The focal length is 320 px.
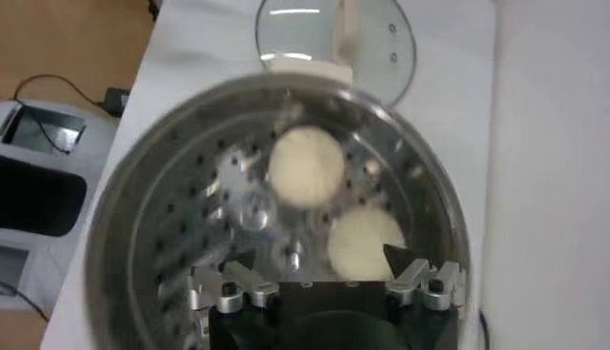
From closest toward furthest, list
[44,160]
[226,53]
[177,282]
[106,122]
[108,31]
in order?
[177,282], [226,53], [44,160], [106,122], [108,31]

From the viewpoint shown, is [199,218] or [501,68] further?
[501,68]

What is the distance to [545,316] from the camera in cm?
48.9

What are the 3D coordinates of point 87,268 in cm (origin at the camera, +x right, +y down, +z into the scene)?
(-14.9, 5.9, 21.0)

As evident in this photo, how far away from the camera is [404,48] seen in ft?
1.813

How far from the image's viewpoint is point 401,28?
55.9 centimetres

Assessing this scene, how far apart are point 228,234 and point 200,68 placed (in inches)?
11.86

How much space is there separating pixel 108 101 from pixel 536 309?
1362 mm

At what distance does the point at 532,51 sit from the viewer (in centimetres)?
51.7

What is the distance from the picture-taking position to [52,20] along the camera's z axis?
119.2cm

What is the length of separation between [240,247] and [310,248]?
67 millimetres

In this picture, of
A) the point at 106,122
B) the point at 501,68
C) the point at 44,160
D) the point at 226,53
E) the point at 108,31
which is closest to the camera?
the point at 226,53

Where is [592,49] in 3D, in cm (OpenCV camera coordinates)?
(47.1, -21.7, 51.5)

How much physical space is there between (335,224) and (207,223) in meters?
0.123

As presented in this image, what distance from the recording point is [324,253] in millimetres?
312

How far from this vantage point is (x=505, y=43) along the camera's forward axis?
0.579m

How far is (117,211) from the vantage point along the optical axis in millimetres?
236

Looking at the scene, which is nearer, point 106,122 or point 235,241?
point 235,241

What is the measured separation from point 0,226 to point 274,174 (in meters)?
0.831

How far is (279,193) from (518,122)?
0.448m

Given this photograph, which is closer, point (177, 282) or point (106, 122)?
point (177, 282)

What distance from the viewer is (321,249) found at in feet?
1.023

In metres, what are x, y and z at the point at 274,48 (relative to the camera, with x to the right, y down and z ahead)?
(-0.054, -0.215, 0.505)
